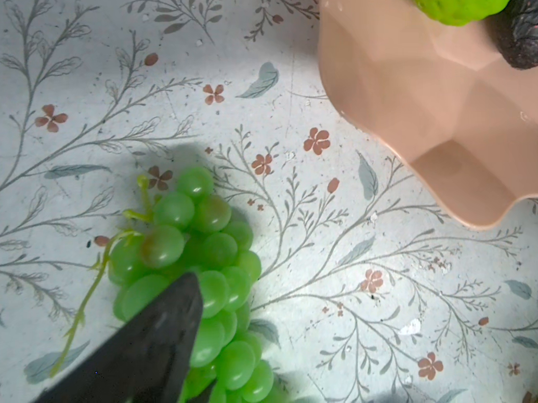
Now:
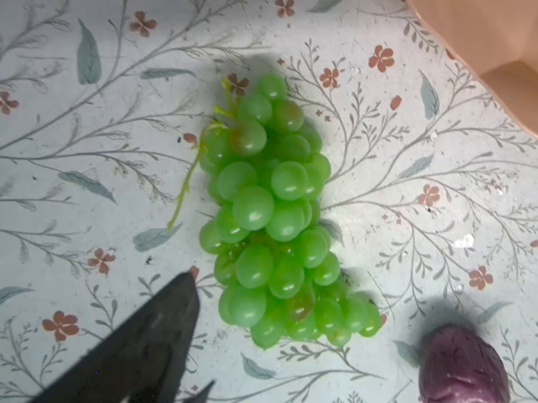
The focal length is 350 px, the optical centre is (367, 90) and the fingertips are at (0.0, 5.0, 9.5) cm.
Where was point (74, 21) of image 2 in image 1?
out of view
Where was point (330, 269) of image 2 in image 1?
[261, 382]
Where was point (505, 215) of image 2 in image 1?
[451, 294]
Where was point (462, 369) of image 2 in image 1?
out of view
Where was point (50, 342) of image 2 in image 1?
out of view
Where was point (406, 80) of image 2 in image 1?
[343, 161]
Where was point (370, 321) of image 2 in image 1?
out of view
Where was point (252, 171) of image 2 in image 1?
[165, 284]
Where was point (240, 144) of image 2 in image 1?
[153, 254]
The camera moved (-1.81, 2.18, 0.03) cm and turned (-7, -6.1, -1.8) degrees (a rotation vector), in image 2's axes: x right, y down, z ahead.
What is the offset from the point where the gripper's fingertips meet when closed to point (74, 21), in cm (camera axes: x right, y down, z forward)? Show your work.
Match in image 1: out of view, so can't triangulate
Estimated depth ≈ 20.2 cm
Right of the camera ≈ -17.0 cm
Down from the camera ≈ -3.8 cm
Offset = (right, down, depth) - fingertips = (-17.0, -3.8, 20.2) - (0.0, 5.0, 9.5) = (-17.0, -8.8, 10.7) cm
Between the fingers? no
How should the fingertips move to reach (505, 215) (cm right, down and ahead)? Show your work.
Match in image 1: (451, 294)
Lens distortion: small, but non-square pixels can throw off triangulation
Estimated depth ≈ 25.7 cm
Right of the camera ≈ 10.1 cm
Down from the camera ≈ 8.6 cm
Offset = (right, down, depth) - fingertips = (10.1, 8.6, 25.7) - (0.0, 5.0, 9.5) = (10.1, 3.6, 16.2) cm
Between the fingers? no
